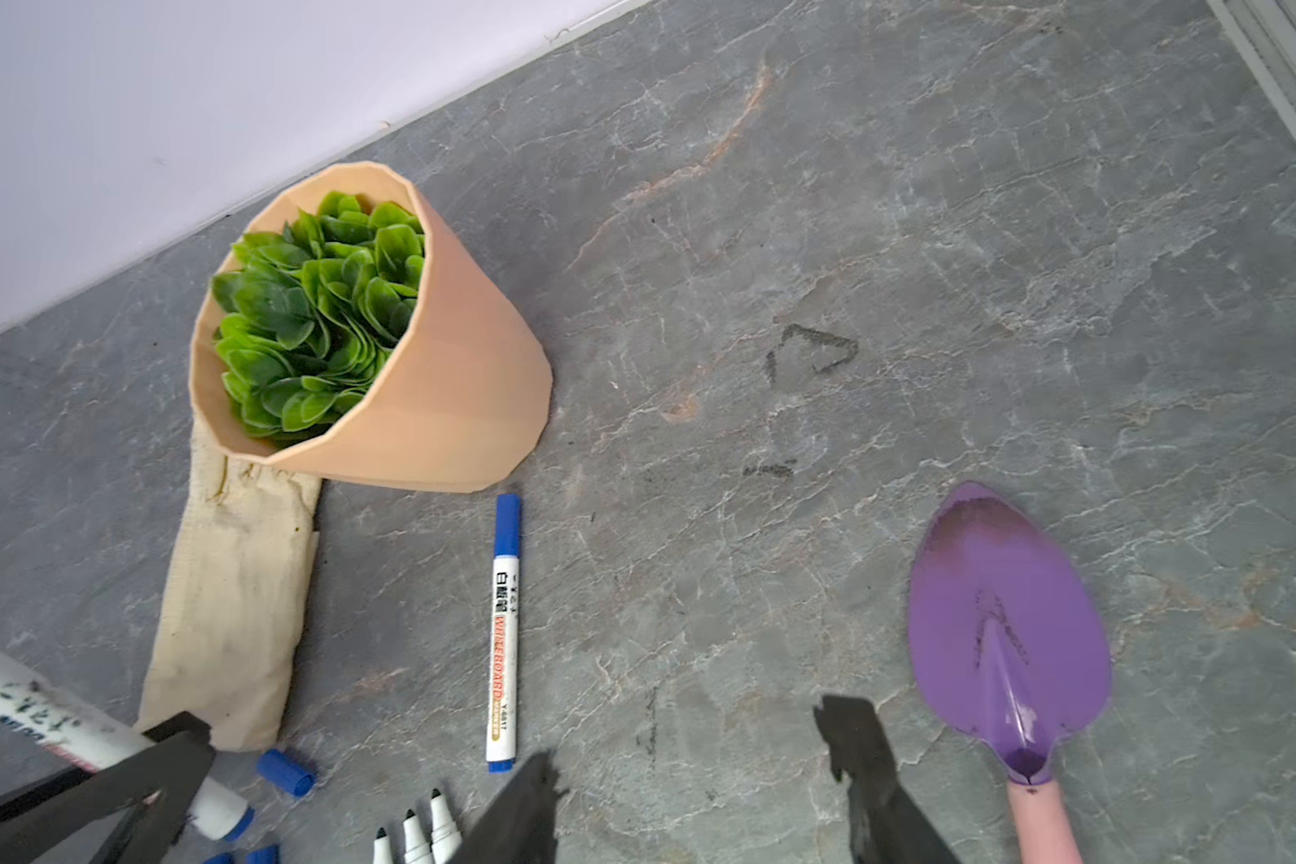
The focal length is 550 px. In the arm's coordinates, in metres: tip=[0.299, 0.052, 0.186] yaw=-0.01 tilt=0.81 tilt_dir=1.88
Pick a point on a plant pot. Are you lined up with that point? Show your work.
Plant pot: pixel (453, 381)
Where the gripper would land, going straight down: (813, 699)
Offset right in the picture: about -0.139 m
Offset up in the picture: about 0.129 m
Picture right, in the arm's axes = (cos(yaw), sin(yaw)) = (cos(-0.01), sin(-0.01)) = (1.000, -0.010)
Picture up, in the arm's axes = (-sin(yaw), cos(yaw)) = (0.010, 1.000)
Move = offset right * picture right + offset up * picture up = -0.139 * (1.000, -0.010) + 0.129 * (0.010, 1.000) = (-0.138, 0.130) m
New position = tip + move = (0.299, 0.052) + (-0.138, 0.130) = (0.161, 0.182) m
Distance to move = sqrt((-0.138)^2 + 0.130^2) = 0.190 m
Lined up (within 0.02 m)? 0.190 >= 0.02, so no
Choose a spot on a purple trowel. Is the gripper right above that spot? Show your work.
Purple trowel: pixel (1010, 625)
Where the gripper would land, going straight down: (813, 699)
Offset right in the picture: about 0.081 m
Offset up in the picture: about 0.029 m
Picture right, in the arm's axes = (cos(yaw), sin(yaw)) = (cos(-0.01), sin(-0.01)) = (1.000, -0.010)
Picture up, in the arm's axes = (-sin(yaw), cos(yaw)) = (0.010, 1.000)
Move = offset right * picture right + offset up * picture up = 0.081 * (1.000, -0.010) + 0.029 * (0.010, 1.000) = (0.081, 0.028) m
New position = tip + move = (0.299, 0.052) + (0.081, 0.028) = (0.380, 0.080) m
Distance to move = sqrt(0.081^2 + 0.028^2) = 0.086 m
Lined up (within 0.02 m)? 0.086 >= 0.02, so no
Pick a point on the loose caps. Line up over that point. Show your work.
Loose caps: pixel (287, 772)
Where the gripper would land, going straight down: (813, 699)
Offset right in the picture: about -0.302 m
Offset up in the picture: about -0.042 m
Picture right, in the arm's axes = (cos(yaw), sin(yaw)) = (cos(-0.01), sin(-0.01)) = (1.000, -0.010)
Picture up, in the arm's axes = (-sin(yaw), cos(yaw)) = (0.010, 1.000)
Move = offset right * picture right + offset up * picture up = -0.302 * (1.000, -0.010) + (-0.042) * (0.010, 1.000) = (-0.302, -0.039) m
New position = tip + move = (0.299, 0.052) + (-0.302, -0.039) = (-0.003, 0.013) m
Distance to move = sqrt((-0.302)^2 + (-0.039)^2) = 0.305 m
Lined up to begin with (within 0.02 m)? 0.305 >= 0.02, so no
